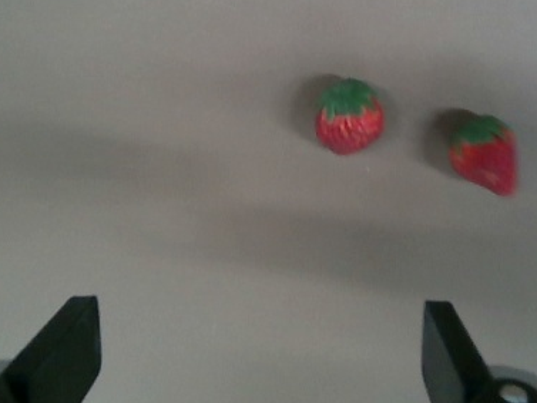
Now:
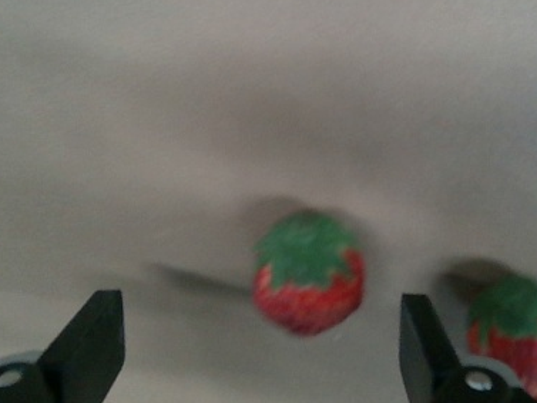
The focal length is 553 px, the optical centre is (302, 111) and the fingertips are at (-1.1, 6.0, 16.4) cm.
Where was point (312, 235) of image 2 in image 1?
[350, 88]
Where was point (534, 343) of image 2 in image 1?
[487, 146]
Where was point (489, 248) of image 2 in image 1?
[460, 99]
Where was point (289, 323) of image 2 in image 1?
[339, 142]
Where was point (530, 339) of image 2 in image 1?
[485, 144]
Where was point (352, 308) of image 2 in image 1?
[376, 134]
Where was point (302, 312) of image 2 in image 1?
[347, 133]
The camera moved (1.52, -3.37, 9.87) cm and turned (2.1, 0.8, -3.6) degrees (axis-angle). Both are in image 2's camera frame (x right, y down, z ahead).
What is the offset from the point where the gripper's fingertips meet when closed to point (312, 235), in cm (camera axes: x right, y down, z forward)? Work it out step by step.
In image 1: (350, 88)
Lens distortion: small
With the camera's turn undone = (350, 88) rotated by (-2.1, -0.8, 3.6) degrees = (343, 111)
Shift in y = 111 - 235 = -124 px
Pixels from centre = 111 - 111 = 0 px
Depth = (focal length * move down - pixels from centre * move ahead) / shift = (553 * (-3.37) - 0 * 9.87) / (-124) = (-1863.61 - 0) / (-124) = -1863.61 / (-124) = 15.0 cm
Right of the camera = (x - centre x) * depth / focal length = (312 - 302) * 15.0 / 553 = 0.3 cm
Down from the camera = (y - centre y) * depth / focal length = (235 - 111) * 15.0 / 553 = 3.4 cm
From the fingertips = (right, down, depth) - fingertips = (0.3, 3.4, 15.0) - (-1.1, 6.0, 16.4) = (1.4, -2.6, -1.4) cm
Would closing now pinch that exact spot? no
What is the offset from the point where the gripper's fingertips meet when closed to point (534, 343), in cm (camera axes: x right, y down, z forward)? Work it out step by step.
In image 1: (487, 146)
Lens distortion: small
With the camera's turn undone = (487, 146) rotated by (-2.1, -0.8, 3.6) degrees = (476, 177)
Shift in y = 177 - 343 = -166 px
Pixels from centre = 177 - 111 = 66 px
Depth = (focal length * move down - pixels from centre * move ahead) / shift = (553 * (-3.37) - 66 * 9.87) / (-166) = (-1863.61 - 651.42) / (-166) = -2515.03 / (-166) = 15.2 cm
Right of the camera = (x - centre x) * depth / focal length = (534 - 302) * 15.2 / 553 = 6.4 cm
Down from the camera = (y - centre y) * depth / focal length = (343 - 111) * 15.2 / 553 = 6.4 cm
From the fingertips = (right, down, depth) - fingertips = (6.4, 6.4, 15.2) - (-1.1, 6.0, 16.4) = (7.5, 0.4, -1.2) cm
Would closing now pinch that exact spot? no
